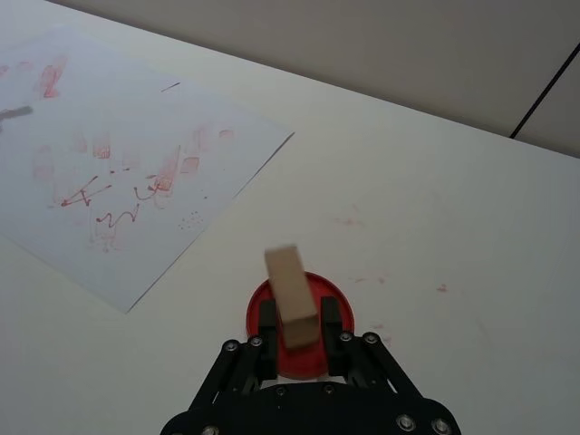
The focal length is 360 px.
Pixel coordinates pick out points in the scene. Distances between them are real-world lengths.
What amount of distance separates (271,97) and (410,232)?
0.180 m

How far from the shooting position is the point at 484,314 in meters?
0.242

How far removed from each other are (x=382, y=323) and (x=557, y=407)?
116mm

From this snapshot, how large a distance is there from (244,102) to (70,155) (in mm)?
151

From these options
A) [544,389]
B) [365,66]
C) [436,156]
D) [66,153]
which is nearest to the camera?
[544,389]

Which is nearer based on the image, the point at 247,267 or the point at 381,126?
the point at 247,267

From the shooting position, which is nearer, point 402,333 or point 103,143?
point 402,333

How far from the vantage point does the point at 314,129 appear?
318mm

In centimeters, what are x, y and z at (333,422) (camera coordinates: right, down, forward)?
(1.1, 5.7, 9.8)

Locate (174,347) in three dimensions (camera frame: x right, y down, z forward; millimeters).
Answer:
(-70, 78, 213)

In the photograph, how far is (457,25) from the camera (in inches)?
13.32

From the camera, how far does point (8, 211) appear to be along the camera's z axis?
0.795ft

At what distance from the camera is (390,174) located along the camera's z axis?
29.7cm

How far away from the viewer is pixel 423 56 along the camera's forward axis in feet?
1.209

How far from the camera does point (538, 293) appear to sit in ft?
0.839

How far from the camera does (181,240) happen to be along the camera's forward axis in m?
0.246

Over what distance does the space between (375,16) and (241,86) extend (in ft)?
0.493

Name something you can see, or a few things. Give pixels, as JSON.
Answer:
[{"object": "stamp", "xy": [293, 293]}]
